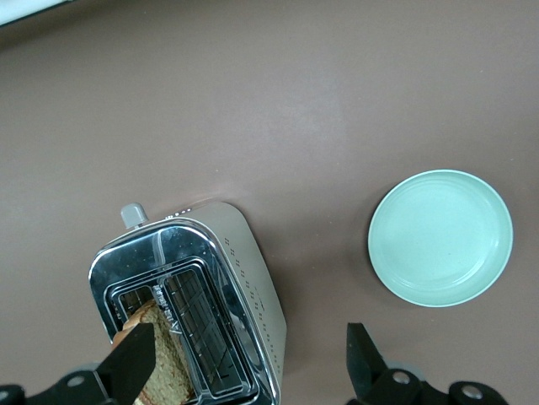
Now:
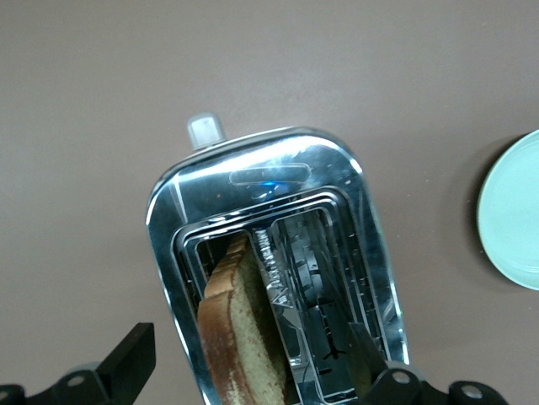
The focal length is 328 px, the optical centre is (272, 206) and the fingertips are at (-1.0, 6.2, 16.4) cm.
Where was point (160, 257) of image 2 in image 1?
[98, 305]
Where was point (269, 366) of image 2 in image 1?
[174, 373]
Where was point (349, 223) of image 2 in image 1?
[210, 278]
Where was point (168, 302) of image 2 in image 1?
[107, 333]
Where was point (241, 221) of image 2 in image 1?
[143, 280]
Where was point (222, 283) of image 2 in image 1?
[135, 320]
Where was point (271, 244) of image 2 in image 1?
[165, 293]
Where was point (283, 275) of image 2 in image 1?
[174, 313]
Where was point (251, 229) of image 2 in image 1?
[150, 284]
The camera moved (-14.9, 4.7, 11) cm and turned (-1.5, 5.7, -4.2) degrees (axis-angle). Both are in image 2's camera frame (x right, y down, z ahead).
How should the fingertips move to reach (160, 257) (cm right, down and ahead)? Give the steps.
Same point in image 1: (98, 305)
Lens distortion: small
Without the rotation = (98, 305) rotated by (1.5, -5.7, 4.2) degrees = (48, 287)
Disparity in x = 48 - 160 = -112 px
Pixels from centre = 48 - 272 = -224 px
Depth = (focal length × move right - pixels from centre × move ahead) / disparity = (328 × (-14.9) - (-224) × 11) / (-112) = (-4887.2 - (-2464)) / (-112) = -2423.2 / (-112) = 21.6 cm
Right of the camera = (x - centre x) × depth / focal length = (160 - 272) × 21.6 / 328 = -7.4 cm
Down from the camera = (y - centre y) × depth / focal length = (257 - 206) × 21.6 / 328 = 3.4 cm
From the fingertips = (right, down, depth) - fingertips = (-7.4, 3.4, 21.6) - (-1.0, 6.2, 16.4) = (-6.4, -2.8, 5.2) cm
Between the fingers? no
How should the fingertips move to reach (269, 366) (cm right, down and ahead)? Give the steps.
Same point in image 1: (174, 373)
Lens distortion: small
Without the rotation = (174, 373) rotated by (1.5, -5.7, 4.2) degrees = (127, 359)
Disparity in x = 127 - 269 = -142 px
Pixels from centre = 127 - 272 = -145 px
Depth = (focal length × move right - pixels from centre × move ahead) / disparity = (328 × (-14.9) - (-145) × 11) / (-142) = (-4887.2 - (-1595)) / (-142) = -3292.2 / (-142) = 23.2 cm
Right of the camera = (x - centre x) × depth / focal length = (269 - 272) × 23.2 / 328 = -0.2 cm
Down from the camera = (y - centre y) × depth / focal length = (366 - 206) × 23.2 / 328 = 11.3 cm
From the fingertips = (right, down, depth) - fingertips = (-0.2, 11.3, 23.2) - (-1.0, 6.2, 16.4) = (0.8, 5.1, 6.8) cm
Between the fingers? no
